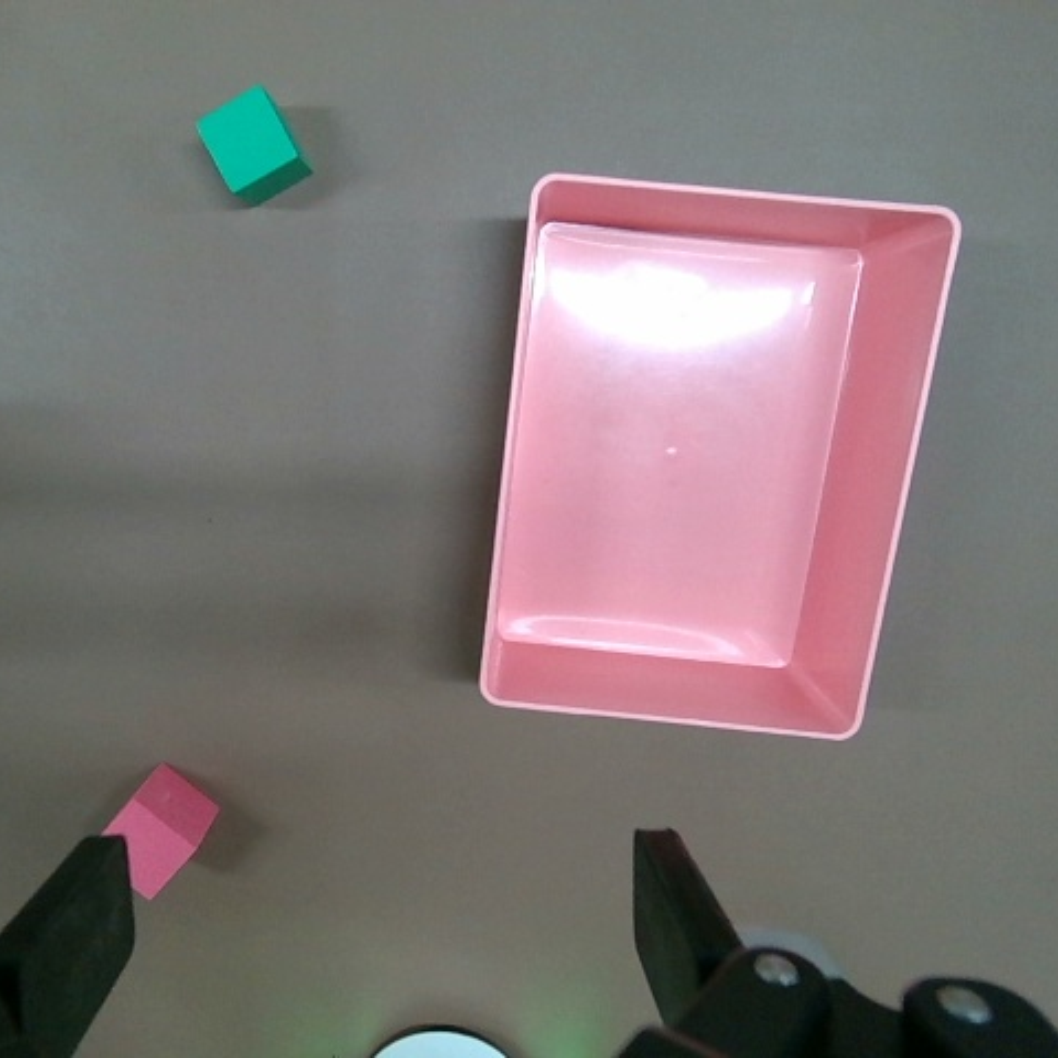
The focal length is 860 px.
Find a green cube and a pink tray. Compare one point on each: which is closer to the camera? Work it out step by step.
Green cube: pixel (254, 153), depth ≈ 53.2 cm
Pink tray: pixel (726, 347), depth ≈ 58.7 cm
Compare the depths: 53.2 < 58.7
Answer: green cube
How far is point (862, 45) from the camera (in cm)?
54.1
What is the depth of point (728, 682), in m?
0.606
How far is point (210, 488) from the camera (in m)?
0.630
